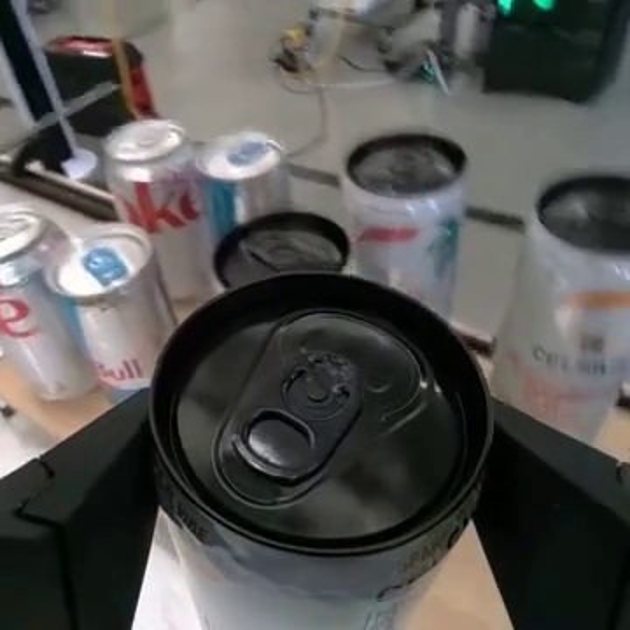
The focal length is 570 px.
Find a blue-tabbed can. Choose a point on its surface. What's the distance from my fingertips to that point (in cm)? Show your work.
Where the fingertips would meet: pixel (315, 416), depth ≈ 10.9 cm
Blue-tabbed can: pixel (242, 160), depth ≈ 32.0 cm
Forward = object depth - fingertip depth = 32.0 - 10.9 = 21.1 cm
Right of the fingertips ≈ -2.1 cm
Down from the fingertips ≈ -10.8 cm
Total distance = √(forward² + right² + down²) = √(21.1² + (-2.1)² + (-10.8)²) = 23.8 cm
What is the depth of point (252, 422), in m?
0.087
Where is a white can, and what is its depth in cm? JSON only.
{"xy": [604, 259], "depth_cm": 20.1}
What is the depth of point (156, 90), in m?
2.921
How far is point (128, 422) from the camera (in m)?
0.087
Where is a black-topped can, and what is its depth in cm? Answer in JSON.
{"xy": [324, 420], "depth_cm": 8.7}
